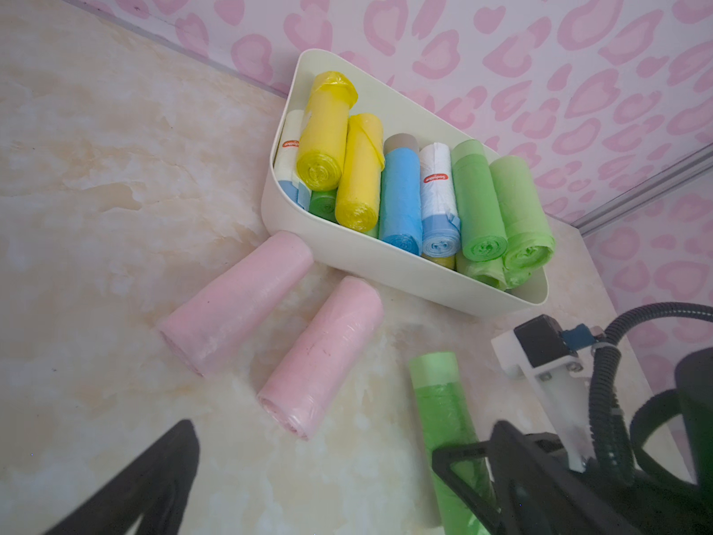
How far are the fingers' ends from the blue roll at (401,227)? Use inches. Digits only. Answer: 8.6
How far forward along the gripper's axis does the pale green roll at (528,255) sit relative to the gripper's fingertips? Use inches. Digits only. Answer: 9.3
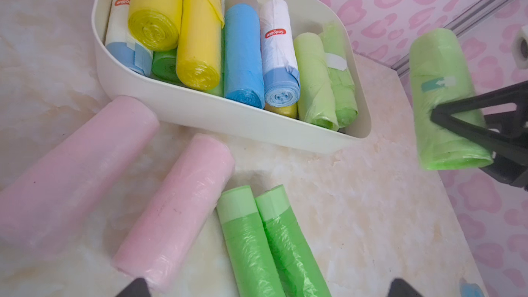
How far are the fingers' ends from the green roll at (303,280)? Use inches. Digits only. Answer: 7.4
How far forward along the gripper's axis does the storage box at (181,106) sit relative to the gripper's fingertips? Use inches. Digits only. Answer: 6.9
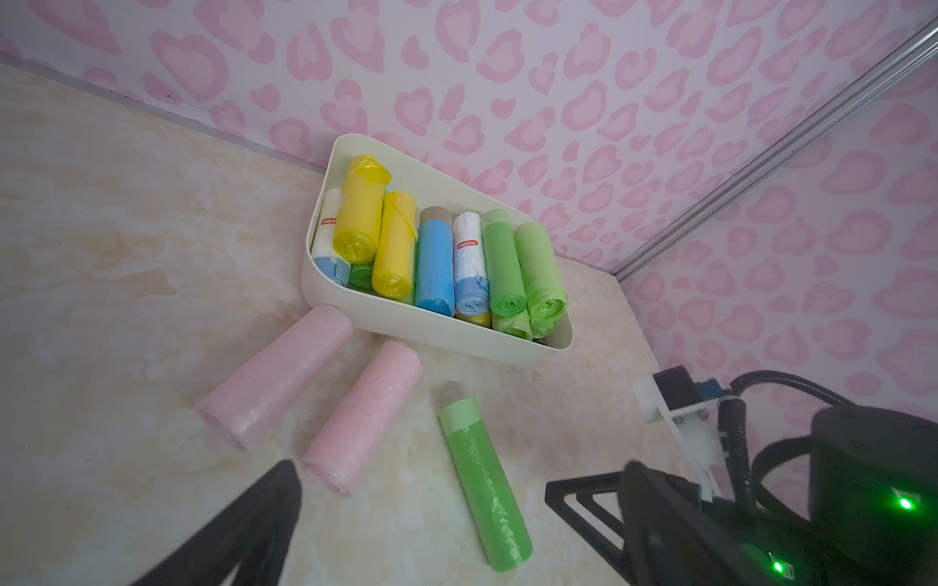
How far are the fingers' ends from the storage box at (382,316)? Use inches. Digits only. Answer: 10.4
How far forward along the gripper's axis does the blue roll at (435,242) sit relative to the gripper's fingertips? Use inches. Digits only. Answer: 12.8
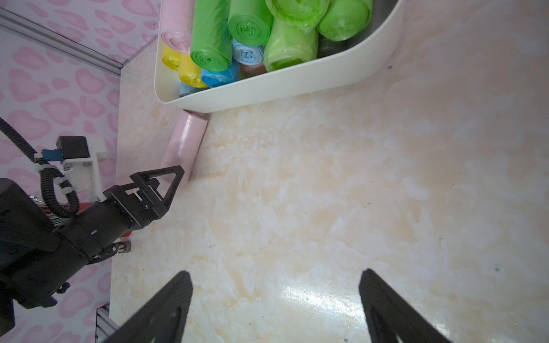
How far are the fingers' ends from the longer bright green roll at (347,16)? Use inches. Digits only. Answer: 7.8
